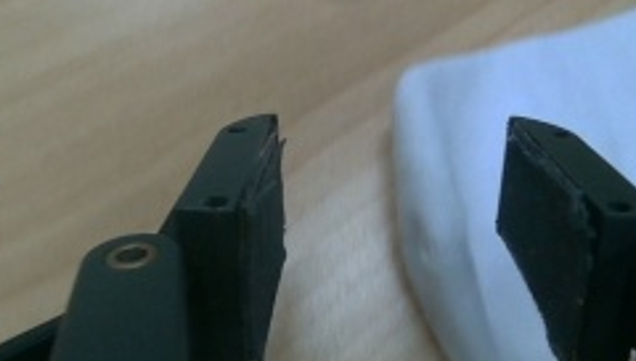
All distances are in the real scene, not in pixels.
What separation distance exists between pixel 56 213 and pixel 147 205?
2.1cm

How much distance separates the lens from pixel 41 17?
0.566ft

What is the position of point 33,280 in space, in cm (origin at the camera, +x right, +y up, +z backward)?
(-6.4, -2.3, -13.4)

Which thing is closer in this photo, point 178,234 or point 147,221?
point 178,234

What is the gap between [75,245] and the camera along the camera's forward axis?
0.453 feet

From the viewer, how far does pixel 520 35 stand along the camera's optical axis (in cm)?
16.6

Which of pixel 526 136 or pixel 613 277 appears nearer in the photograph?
pixel 613 277

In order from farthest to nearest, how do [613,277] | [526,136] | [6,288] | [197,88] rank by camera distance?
1. [197,88]
2. [6,288]
3. [526,136]
4. [613,277]

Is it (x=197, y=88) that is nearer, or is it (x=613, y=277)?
(x=613, y=277)

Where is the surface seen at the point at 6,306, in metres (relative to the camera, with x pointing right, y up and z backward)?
(-0.069, -0.028, -0.132)

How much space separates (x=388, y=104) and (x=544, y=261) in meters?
0.075

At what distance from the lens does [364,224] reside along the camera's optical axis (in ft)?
0.456

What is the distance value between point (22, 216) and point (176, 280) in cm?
8.9

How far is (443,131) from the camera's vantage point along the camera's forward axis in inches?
5.94

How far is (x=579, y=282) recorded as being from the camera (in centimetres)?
7.8

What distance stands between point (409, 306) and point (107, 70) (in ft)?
0.340

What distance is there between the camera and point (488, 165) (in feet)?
0.477

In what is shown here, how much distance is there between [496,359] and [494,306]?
1.2 cm

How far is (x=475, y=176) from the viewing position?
144 mm

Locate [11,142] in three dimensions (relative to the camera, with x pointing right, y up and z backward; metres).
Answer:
(-0.078, 0.010, -0.152)

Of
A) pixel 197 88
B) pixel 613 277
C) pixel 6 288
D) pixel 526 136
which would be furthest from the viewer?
pixel 197 88

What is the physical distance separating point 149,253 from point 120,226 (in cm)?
6.9

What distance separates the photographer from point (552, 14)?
17.0 cm
